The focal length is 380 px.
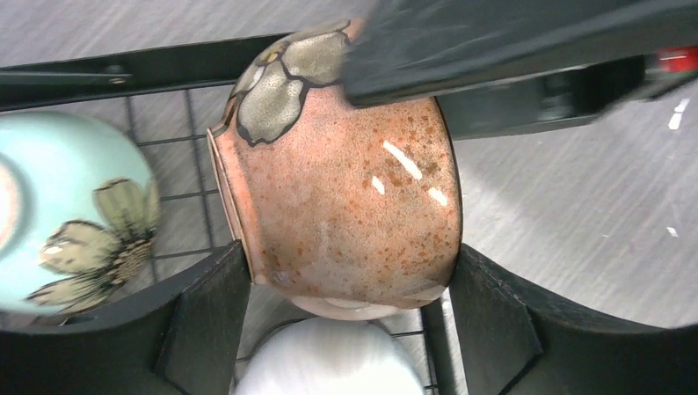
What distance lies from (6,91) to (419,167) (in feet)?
0.74

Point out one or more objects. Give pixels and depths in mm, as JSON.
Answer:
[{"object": "tan speckled bowl", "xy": [343, 184], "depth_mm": 109}, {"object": "mint bowl", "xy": [53, 210], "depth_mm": 179}]

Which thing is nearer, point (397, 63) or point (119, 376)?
point (119, 376)

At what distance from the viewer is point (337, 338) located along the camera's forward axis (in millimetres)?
204

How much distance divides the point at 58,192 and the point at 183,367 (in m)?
0.14

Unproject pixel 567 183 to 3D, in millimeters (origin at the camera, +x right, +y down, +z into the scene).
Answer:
(161, -10, 275)

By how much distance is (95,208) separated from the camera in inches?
7.55

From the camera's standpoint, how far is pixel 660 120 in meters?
0.28

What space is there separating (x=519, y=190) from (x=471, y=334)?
18.7 cm

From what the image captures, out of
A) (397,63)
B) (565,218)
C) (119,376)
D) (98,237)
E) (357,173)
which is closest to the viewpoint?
(119,376)

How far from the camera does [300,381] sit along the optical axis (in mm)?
188

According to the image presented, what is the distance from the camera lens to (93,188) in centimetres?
19.3

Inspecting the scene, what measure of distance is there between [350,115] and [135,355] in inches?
3.03

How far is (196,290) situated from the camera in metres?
0.10

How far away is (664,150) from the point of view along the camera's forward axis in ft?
0.92

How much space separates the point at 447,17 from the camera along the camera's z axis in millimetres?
84

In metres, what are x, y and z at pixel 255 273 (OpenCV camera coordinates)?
(-0.032, 0.026, 0.129)

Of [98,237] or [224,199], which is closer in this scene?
[224,199]
